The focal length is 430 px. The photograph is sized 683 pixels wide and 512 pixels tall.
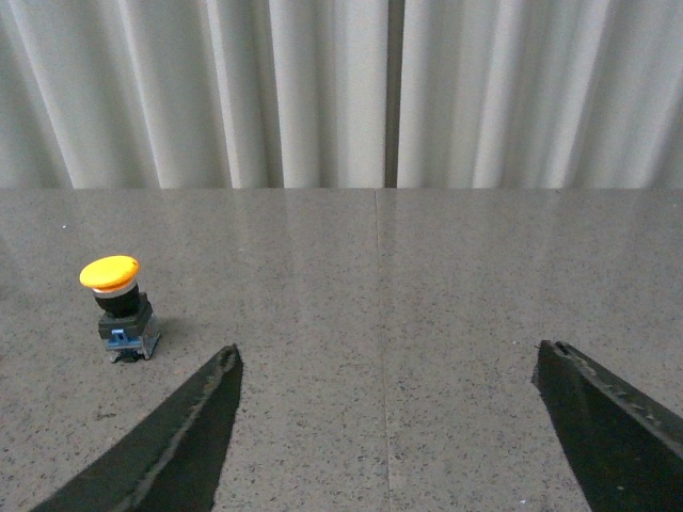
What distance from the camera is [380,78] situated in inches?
23.25

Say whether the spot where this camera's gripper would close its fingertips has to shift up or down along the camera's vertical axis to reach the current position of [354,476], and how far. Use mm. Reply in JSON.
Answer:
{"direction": "down", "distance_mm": 102}

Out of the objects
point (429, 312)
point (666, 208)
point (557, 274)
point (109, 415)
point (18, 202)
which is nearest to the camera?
point (109, 415)

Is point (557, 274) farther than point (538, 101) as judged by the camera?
No

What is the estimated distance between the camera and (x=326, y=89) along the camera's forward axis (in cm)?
62.3

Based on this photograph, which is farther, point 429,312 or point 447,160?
point 447,160

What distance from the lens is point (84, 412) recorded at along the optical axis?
28.6cm

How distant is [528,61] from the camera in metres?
0.58

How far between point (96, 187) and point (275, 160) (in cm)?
29.3

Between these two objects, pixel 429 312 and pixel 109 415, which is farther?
pixel 429 312

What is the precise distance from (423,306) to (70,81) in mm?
589

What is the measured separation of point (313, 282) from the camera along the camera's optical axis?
421 mm

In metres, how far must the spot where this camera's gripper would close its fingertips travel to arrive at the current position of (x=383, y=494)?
0.17

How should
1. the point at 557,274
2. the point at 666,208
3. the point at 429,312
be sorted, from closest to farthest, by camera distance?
1. the point at 429,312
2. the point at 557,274
3. the point at 666,208

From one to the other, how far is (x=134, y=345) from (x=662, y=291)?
47.2cm

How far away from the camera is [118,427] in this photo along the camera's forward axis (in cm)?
27.5

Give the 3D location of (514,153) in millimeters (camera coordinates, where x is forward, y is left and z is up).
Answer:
(654, -267, 167)

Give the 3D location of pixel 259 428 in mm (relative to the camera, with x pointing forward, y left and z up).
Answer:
(273, 53, -108)

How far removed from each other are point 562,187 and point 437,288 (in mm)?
379

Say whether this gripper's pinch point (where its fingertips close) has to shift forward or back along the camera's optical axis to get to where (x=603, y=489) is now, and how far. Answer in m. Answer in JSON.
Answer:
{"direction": "back", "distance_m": 0.022}

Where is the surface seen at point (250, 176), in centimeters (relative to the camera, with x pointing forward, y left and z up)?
(67.5, 14.6, 13.4)

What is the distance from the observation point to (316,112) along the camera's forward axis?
637 millimetres

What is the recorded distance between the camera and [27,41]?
22.08 inches

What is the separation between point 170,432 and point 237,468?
206 mm

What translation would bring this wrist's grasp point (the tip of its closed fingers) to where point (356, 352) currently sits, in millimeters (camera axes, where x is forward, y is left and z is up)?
(233, -4, -50)

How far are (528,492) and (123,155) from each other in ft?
2.32

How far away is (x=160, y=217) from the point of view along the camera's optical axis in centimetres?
55.9
